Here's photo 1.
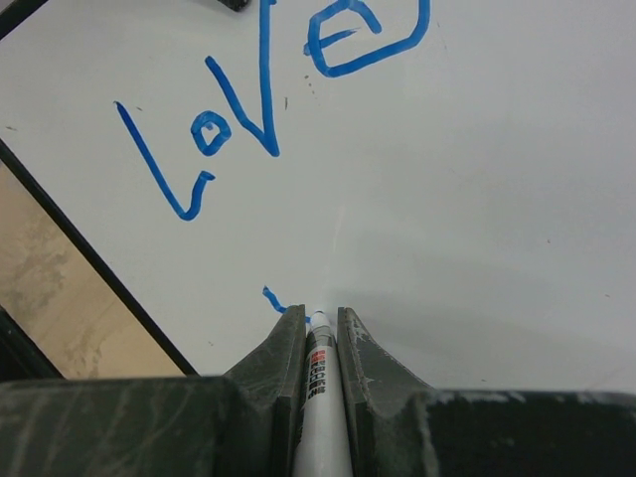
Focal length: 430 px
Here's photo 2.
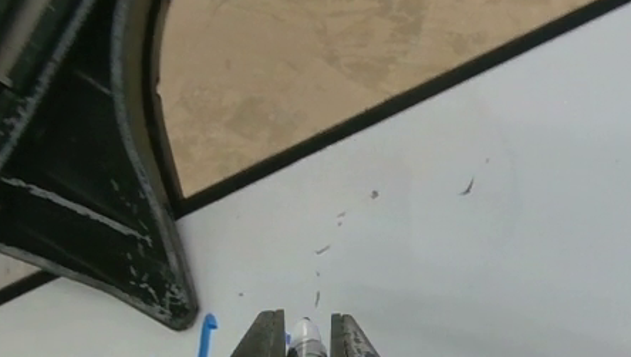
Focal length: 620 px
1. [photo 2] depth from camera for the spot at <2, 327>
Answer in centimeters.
The depth is 23.0 cm.
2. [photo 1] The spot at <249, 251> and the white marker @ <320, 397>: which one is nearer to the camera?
Should be the white marker @ <320, 397>.
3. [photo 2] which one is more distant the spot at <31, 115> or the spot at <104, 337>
the spot at <104, 337>
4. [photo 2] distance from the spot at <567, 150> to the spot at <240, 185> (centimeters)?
Around 10.9 cm.
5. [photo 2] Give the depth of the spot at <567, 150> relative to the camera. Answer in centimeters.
The camera is 20.0 cm from the spot at <567, 150>.
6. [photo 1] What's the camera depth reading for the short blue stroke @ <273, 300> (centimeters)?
Looks like 17.8 cm.
